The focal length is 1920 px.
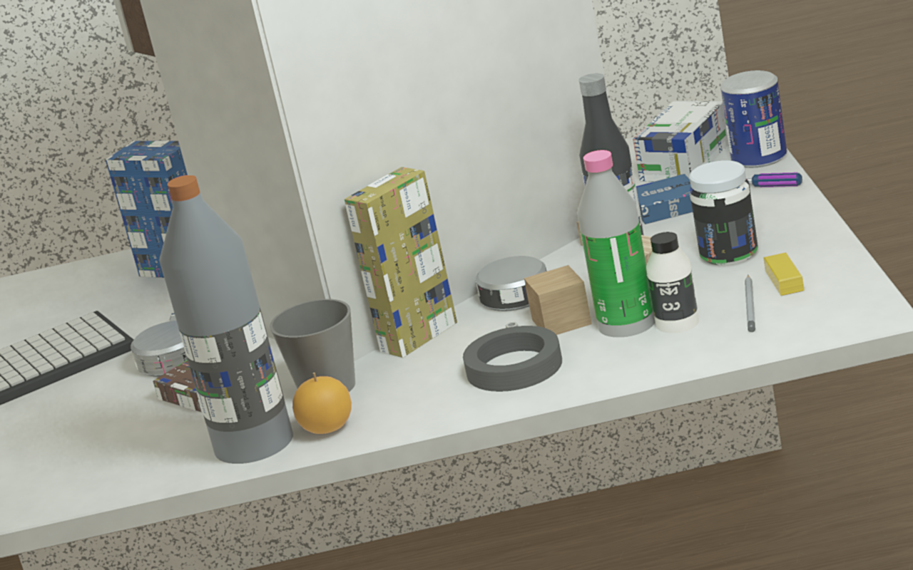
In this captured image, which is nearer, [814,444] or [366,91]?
[366,91]

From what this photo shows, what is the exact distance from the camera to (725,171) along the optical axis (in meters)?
2.23

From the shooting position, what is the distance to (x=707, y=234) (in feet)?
7.35

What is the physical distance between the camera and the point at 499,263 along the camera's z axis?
90.52 inches

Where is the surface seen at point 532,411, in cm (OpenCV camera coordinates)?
(8.0, 13.4, 202.5)

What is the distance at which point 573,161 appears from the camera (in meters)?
2.37

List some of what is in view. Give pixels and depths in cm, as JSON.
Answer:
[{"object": "block", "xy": [784, 273], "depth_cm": 215.8}]

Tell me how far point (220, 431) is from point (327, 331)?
0.530 feet

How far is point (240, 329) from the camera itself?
6.516 feet

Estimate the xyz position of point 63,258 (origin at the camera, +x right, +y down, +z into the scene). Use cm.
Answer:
(-59.7, -4.0, 291.4)

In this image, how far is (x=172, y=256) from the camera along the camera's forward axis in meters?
1.96

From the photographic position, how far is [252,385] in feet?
6.60

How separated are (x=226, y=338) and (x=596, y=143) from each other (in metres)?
0.53

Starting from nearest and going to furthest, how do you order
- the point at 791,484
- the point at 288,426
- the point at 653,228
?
the point at 288,426, the point at 653,228, the point at 791,484

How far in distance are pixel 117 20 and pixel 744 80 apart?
91.9cm

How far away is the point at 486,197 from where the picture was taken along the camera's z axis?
90.34 inches

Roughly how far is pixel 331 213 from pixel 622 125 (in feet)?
2.89

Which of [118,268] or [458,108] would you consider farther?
[118,268]
